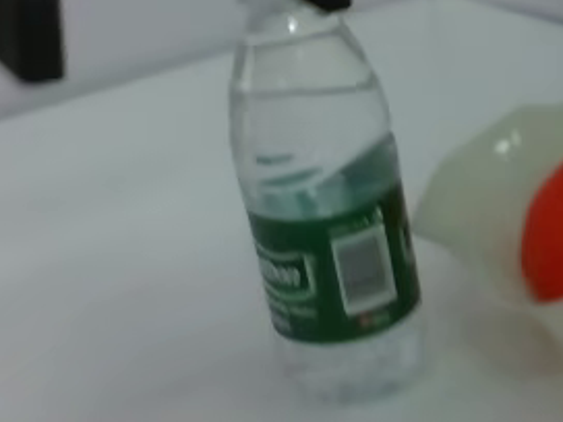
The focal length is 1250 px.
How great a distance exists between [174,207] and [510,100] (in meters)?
0.21

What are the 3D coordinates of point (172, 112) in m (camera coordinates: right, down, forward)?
(-0.071, -0.065, 0.831)

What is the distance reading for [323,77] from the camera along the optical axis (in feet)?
1.43

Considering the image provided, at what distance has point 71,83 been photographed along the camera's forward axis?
0.90m

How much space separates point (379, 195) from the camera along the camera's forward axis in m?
0.45

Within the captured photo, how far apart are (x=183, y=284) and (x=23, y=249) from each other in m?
0.12

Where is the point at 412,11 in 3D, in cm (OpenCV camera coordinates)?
(9.9, -15.2, 93.9)

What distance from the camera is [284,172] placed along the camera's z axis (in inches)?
17.34

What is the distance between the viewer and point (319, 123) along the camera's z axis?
17.18 inches

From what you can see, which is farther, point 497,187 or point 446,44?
point 446,44

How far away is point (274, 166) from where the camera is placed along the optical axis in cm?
44.1

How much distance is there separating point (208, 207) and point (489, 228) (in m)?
0.20

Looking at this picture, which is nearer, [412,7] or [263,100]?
[263,100]

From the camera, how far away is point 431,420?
1.510 feet

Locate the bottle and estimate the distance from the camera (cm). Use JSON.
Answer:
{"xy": [323, 234], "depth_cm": 44.5}

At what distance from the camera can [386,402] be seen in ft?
1.56

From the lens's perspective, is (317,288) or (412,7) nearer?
(317,288)

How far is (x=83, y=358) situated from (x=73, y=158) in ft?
0.83
